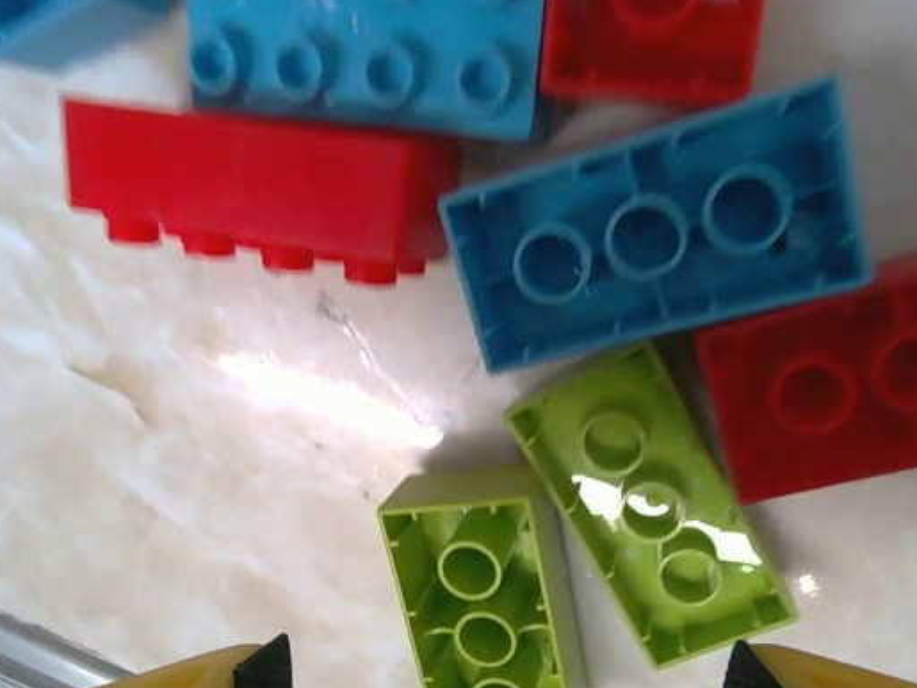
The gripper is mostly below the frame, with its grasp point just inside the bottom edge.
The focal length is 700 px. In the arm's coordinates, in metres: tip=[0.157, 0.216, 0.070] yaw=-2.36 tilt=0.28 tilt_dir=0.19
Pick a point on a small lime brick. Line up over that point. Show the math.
Small lime brick: at (613, 441)
Where the gripper would land: (562, 518)
Offset right in the image ≈ 0.008 m
Offset up in the image ≈ 0.016 m
Image right, in the arm's axes = (cos(yaw), sin(yaw)) = (cos(-2.36), sin(-2.36)) = (-0.710, -0.704)
Image up, in the arm's axes = (-sin(yaw), cos(yaw)) = (0.704, -0.710)
Move = offset right × image right + offset up × image up = 0.008 × (-0.710, -0.704) + 0.016 × (0.704, -0.710) = (0.006, -0.017) m
Goal = tip + move = (0.157, 0.216) + (0.006, -0.017) = (0.163, 0.199) m
Length of the move = √(0.006² + (-0.017)²) = 0.018 m
Lined up before the move (within 0.02 m)? 0.018 < 0.02, so yes
